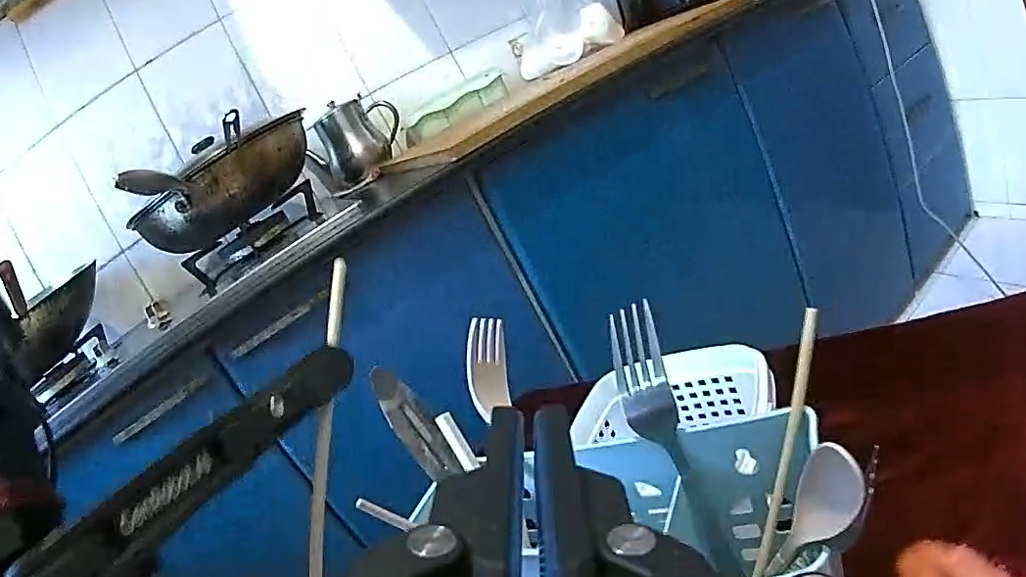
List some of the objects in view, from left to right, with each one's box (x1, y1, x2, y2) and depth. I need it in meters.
- black wok: [116, 110, 306, 255]; 0.738 m
- silver metal kettle: [308, 97, 400, 189]; 1.048 m
- green egg carton: [405, 69, 508, 148]; 1.121 m
- metal fork: [467, 317, 512, 422]; 0.302 m
- white plastic basket: [571, 345, 775, 449]; 0.383 m
- metal fork: [609, 300, 678, 445]; 0.249 m
- metal spoon: [764, 442, 865, 577]; 0.179 m

